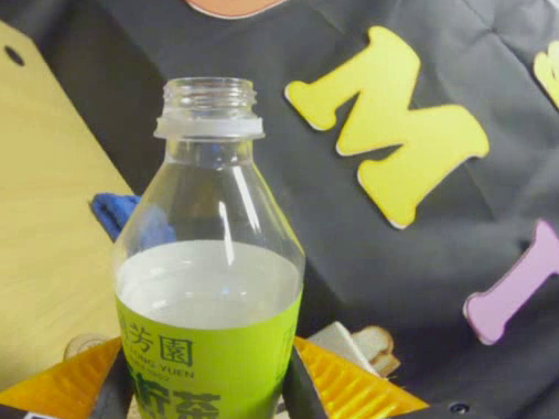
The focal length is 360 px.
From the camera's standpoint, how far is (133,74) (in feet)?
1.968

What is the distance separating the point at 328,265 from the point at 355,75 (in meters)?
0.409

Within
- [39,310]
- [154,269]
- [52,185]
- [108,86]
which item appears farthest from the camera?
[108,86]

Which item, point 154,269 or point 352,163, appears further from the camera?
point 352,163

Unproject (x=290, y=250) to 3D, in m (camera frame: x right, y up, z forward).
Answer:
(0.004, -0.014, 0.107)

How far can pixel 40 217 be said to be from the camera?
0.986 ft

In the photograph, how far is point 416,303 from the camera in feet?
1.996

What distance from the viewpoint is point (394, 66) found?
649mm

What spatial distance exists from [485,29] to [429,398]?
0.993 metres

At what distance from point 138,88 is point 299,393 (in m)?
0.658

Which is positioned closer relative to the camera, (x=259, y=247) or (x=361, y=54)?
(x=259, y=247)

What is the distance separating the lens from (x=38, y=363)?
0.173 meters

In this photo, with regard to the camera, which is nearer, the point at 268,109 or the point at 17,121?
the point at 17,121

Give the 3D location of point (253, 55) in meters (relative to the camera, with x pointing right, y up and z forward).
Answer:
(-0.042, 0.337, 0.624)

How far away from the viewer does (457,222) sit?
0.628 m

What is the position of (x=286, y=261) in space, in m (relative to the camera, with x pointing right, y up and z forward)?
(0.002, -0.018, 0.104)

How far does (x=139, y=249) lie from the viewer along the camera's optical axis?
0.093m

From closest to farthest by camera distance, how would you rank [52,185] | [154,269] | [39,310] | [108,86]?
[154,269] → [39,310] → [52,185] → [108,86]

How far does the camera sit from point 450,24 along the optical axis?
68.3 centimetres

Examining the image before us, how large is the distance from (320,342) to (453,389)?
402mm

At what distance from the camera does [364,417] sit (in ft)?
0.271

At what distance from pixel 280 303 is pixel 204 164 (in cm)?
5.0

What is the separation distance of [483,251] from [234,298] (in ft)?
2.257
